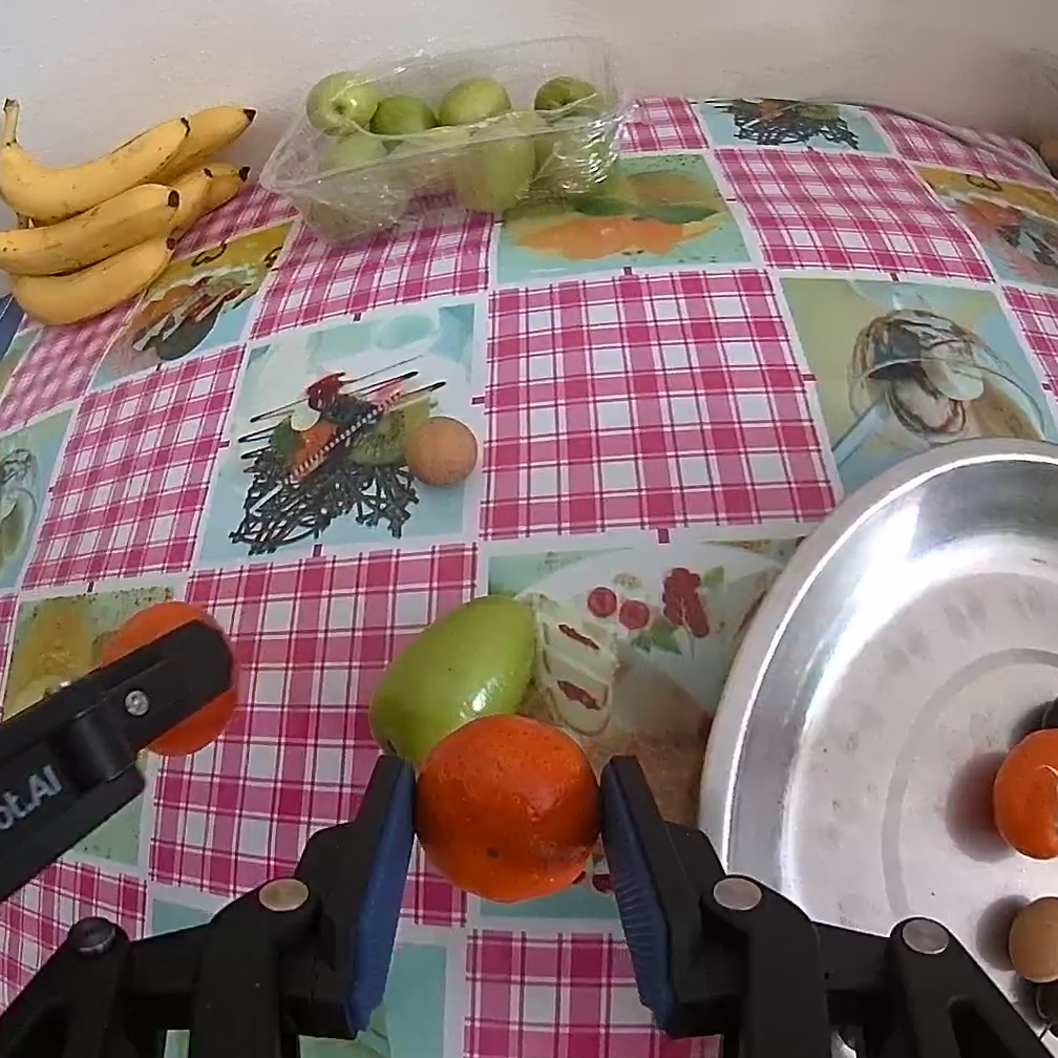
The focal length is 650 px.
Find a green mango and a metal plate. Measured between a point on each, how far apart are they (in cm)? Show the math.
Green mango: pixel (465, 667), depth ~ 17.1 cm
Metal plate: pixel (990, 576), depth ~ 17.0 cm
Difference in the image plane ~ 17.5 cm
Depth difference = 17.1 - 17.0 = 0.1 cm
Total distance = sqrt(difference in the image plane**2 + depth difference**2) = sqrt(17.5**2 + 0.1**2) = 17.5 cm
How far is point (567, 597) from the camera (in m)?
0.205
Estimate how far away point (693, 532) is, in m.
0.203
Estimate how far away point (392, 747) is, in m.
0.172
